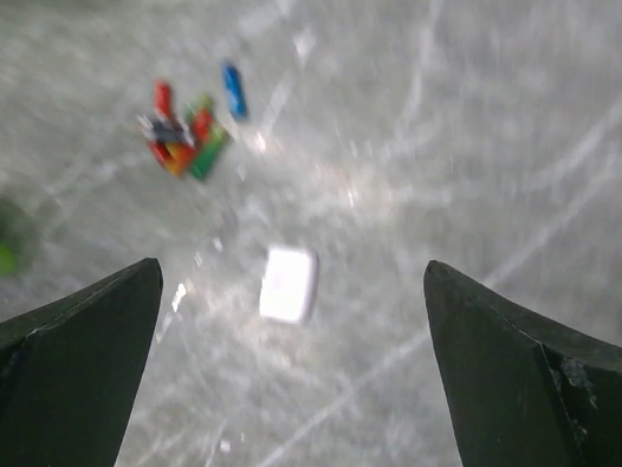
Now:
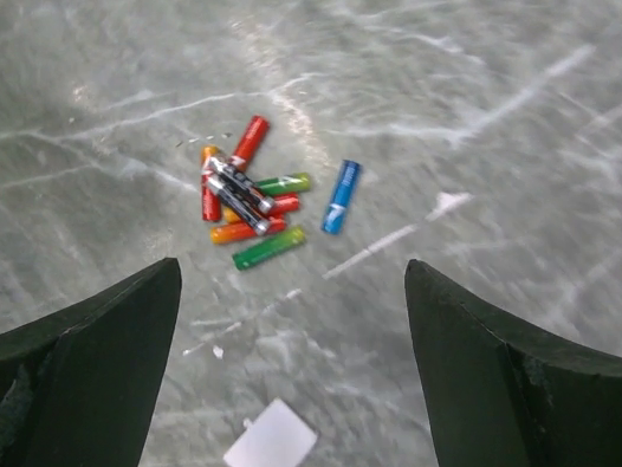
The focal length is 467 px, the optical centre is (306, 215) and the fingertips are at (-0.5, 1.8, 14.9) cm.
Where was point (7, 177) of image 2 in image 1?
[47, 227]
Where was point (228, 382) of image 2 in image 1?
[235, 256]
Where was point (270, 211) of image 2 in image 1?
[191, 127]
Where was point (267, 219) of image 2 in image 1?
[193, 133]
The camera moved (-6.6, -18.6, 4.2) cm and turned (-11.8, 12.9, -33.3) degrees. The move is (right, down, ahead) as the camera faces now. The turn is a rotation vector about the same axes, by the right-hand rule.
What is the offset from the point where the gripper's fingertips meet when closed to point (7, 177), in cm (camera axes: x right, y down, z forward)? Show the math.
Same point in image 1: (47, 227)
Lens distortion: small
With the camera's turn undone = (47, 227) rotated by (11.8, -12.9, 33.3) degrees = (-49, -85)
Shift in y = -85 − 177 = -262 px
Pixels from centre = -85 − 215 = -300 px
Depth = (focal length × move down − pixels from centre × move ahead) ÷ shift = (467 × (-18.6) − (-300) × 4.2) ÷ (-262) = (-8686.2 − (-1260)) ÷ (-262) = -7426.2 ÷ (-262) = 28.3 cm
Right of the camera ≈ -18.3 cm
Down from the camera ≈ -2.3 cm
Offset = (right, down, depth) − fingertips = (-18.3, -2.3, 28.3) − (-0.5, 1.8, 14.9) = (-17.8, -4.1, 13.4) cm
Is that point where the fingertips would close? no
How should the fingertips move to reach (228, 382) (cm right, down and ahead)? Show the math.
Same point in image 1: (235, 256)
Lens distortion: small
With the camera's turn undone = (235, 256) rotated by (11.8, -12.9, 33.3) degrees = (142, 83)
Shift in y = 83 − 382 = -299 px
Pixels from centre = 83 − 215 = -132 px
Depth = (focal length × move down − pixels from centre × move ahead) ÷ shift = (467 × (-18.6) − (-132) × 4.2) ÷ (-299) = (-8686.2 − (-554.4)) ÷ (-299) = -8131.8 ÷ (-299) = 27.2 cm
Right of the camera = (x − centre x) × depth ÷ focal length = (228 − 306) × 27.2 ÷ 467 = -4.5 cm
Down from the camera = (y − centre y) × depth ÷ focal length = (382 − 215) × 27.2 ÷ 467 = 9.7 cm
Offset = (right, down, depth) − fingertips = (-4.5, 9.7, 27.2) − (-0.5, 1.8, 14.9) = (-4.0, 7.9, 12.3) cm
Is that point where the fingertips would close? no
